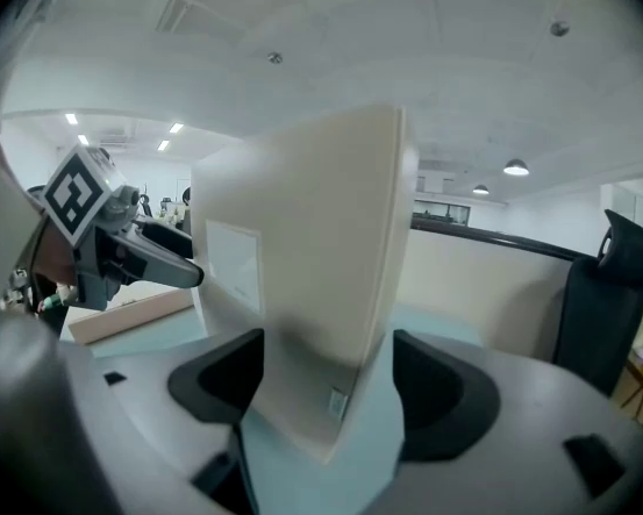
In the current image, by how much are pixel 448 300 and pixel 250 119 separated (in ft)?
11.511

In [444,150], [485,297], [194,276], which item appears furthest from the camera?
[444,150]

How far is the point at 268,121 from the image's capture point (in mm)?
2576

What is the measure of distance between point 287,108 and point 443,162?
17.418ft

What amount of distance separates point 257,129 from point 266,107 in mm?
446

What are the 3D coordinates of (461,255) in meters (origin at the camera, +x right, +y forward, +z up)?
(0.401, 0.420, 0.000)

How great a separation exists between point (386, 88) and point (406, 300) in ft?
12.960

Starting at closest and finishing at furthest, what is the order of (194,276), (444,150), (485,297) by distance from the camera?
(194,276), (485,297), (444,150)

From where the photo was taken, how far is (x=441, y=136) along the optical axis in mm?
3387

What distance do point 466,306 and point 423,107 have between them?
4314mm

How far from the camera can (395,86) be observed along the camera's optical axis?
222.4 centimetres

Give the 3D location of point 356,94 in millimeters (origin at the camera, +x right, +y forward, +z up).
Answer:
(698, 2677, 3340)

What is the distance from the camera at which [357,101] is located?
289.2 centimetres

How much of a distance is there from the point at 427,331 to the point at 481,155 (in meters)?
6.231

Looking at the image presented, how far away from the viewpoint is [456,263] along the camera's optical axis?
431 millimetres

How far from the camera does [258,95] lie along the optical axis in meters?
2.176

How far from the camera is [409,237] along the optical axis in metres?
0.494

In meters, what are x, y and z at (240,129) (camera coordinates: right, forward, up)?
(-1.388, 2.328, 2.105)

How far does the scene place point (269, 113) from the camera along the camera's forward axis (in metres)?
2.498

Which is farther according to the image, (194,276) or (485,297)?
(485,297)

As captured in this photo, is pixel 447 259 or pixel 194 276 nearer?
pixel 194 276

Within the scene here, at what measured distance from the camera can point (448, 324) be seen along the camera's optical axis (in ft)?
1.401
